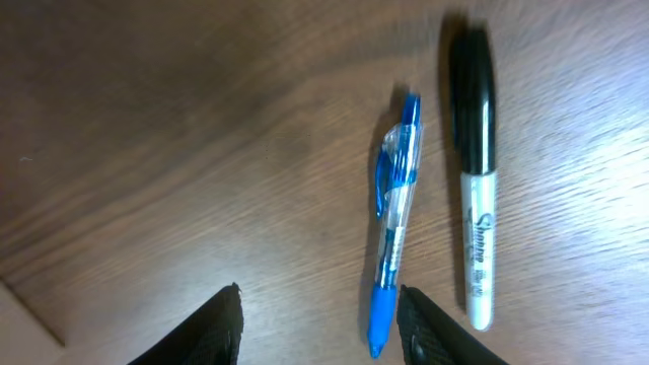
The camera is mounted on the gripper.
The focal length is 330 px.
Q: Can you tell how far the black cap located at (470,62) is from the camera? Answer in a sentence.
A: From the lens, the black cap located at (470,62) is about 0.108 metres away.
